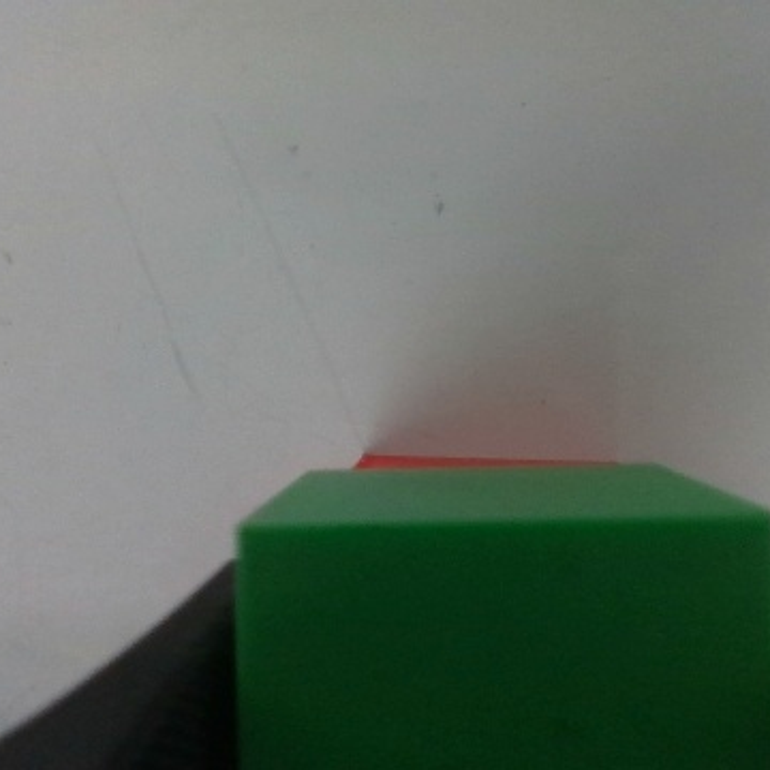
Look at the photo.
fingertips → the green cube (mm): 27
